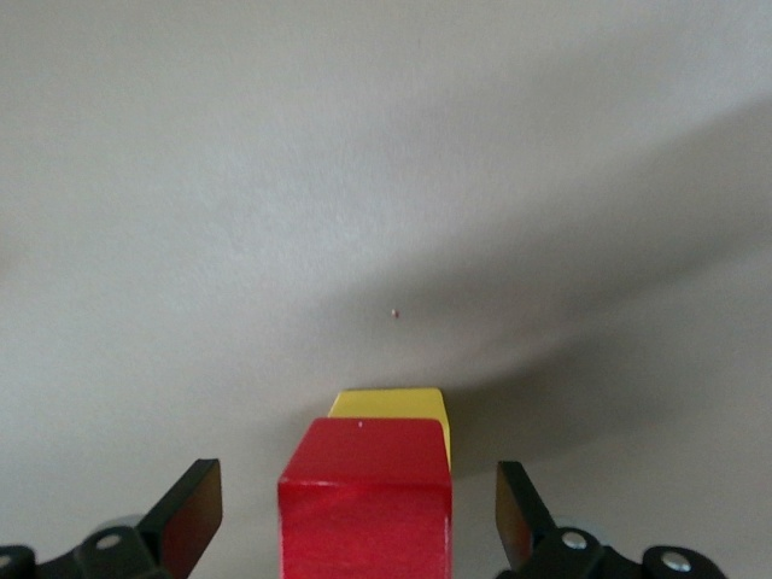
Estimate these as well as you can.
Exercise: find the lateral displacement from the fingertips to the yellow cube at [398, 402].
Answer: right by 0.6 inches
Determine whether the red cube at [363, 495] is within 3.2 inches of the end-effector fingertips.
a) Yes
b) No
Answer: a
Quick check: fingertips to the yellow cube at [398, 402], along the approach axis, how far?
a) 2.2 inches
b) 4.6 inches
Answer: a
